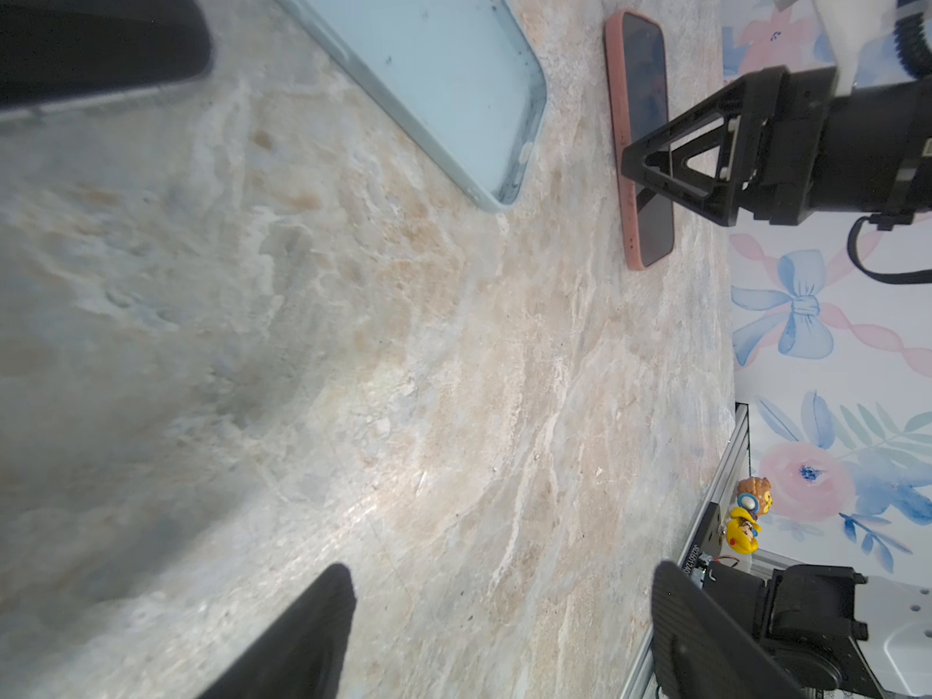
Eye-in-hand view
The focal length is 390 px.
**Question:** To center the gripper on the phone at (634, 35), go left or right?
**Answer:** Confirmed: right.

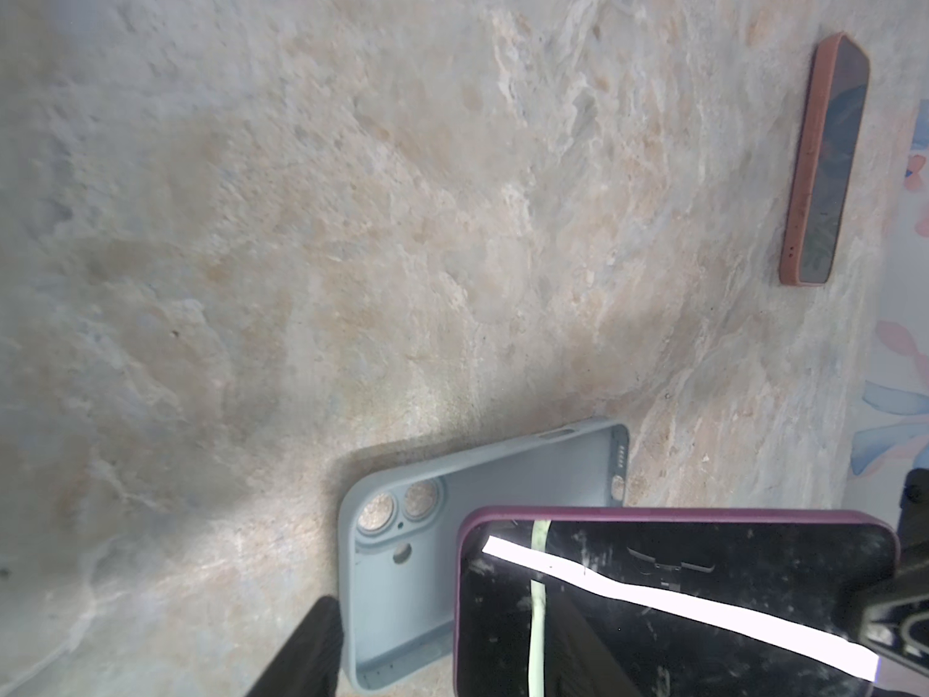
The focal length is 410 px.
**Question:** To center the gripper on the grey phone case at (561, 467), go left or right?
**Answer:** Confirmed: right.

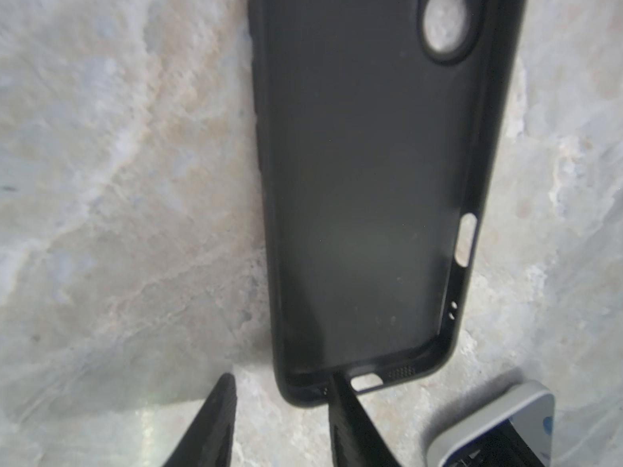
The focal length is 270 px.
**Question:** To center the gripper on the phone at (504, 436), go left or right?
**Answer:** Confirmed: right.

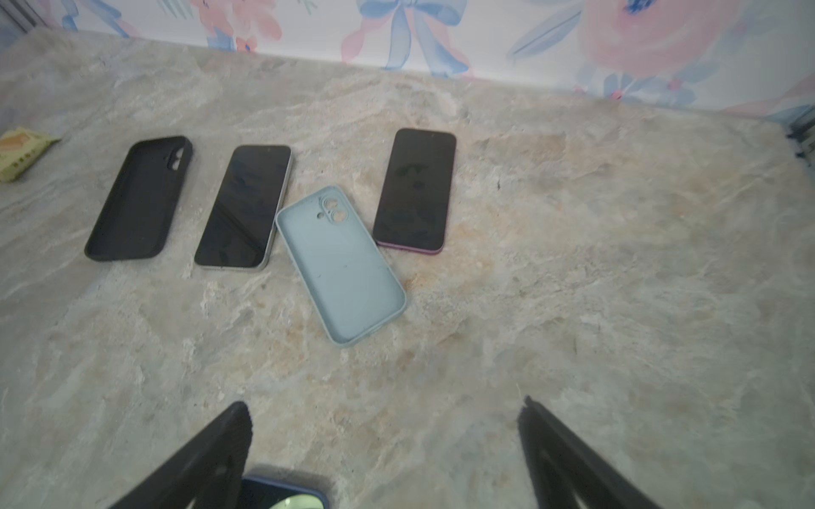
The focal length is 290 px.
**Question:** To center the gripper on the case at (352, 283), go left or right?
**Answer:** Confirmed: left.

